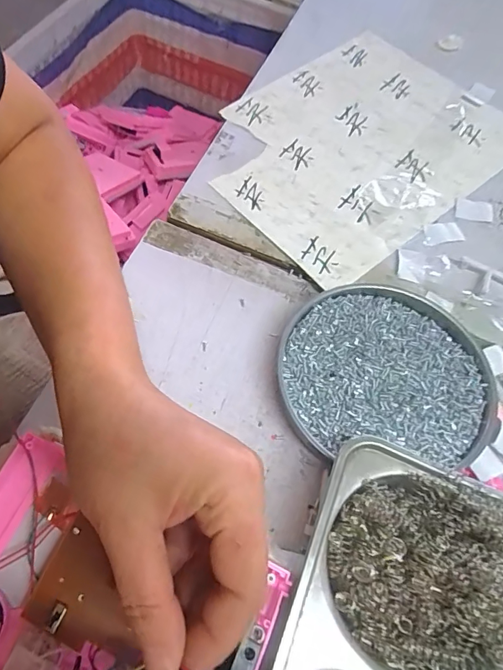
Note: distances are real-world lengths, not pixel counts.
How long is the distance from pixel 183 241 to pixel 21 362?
17.1 cm

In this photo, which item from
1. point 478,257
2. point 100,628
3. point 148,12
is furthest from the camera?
point 148,12

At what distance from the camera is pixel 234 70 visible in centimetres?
107.8

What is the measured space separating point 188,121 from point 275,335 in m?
0.90

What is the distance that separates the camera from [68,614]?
0.671 ft

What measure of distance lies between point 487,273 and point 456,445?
0.15 meters

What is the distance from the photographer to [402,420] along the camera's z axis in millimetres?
308

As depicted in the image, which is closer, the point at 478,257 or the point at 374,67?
the point at 478,257

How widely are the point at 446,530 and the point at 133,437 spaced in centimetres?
18.1

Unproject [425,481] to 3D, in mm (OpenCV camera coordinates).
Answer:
(92, 82, 267)

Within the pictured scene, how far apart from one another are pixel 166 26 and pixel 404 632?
123.2 cm

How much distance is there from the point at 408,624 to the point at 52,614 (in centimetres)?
17.7

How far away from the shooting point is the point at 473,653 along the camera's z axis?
0.766ft

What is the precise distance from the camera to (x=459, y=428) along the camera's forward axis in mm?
307

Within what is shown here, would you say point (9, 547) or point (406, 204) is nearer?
point (9, 547)

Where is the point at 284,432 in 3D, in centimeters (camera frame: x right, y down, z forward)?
(1.9, 6.7, 31.0)

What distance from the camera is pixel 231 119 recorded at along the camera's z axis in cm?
42.6

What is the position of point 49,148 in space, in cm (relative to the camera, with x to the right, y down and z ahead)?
(-13.1, -11.8, 26.8)

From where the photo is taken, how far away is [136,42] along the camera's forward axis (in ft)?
3.65

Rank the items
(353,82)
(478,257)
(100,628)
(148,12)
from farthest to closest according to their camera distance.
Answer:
1. (148,12)
2. (353,82)
3. (478,257)
4. (100,628)

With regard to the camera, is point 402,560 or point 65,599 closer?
point 65,599

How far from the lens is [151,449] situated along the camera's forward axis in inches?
6.69

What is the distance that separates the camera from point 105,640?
20.4cm
